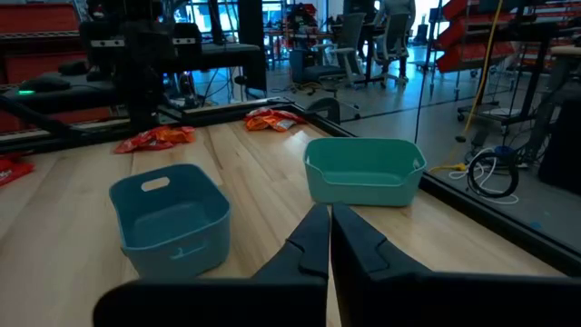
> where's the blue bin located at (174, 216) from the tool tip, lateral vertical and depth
6.4 inches left / 5.5 inches down / 9.3 inches forward
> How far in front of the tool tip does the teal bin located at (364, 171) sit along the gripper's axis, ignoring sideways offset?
13.0 inches
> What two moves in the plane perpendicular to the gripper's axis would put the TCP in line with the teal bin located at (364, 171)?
3.9 inches right / 4.5 inches down
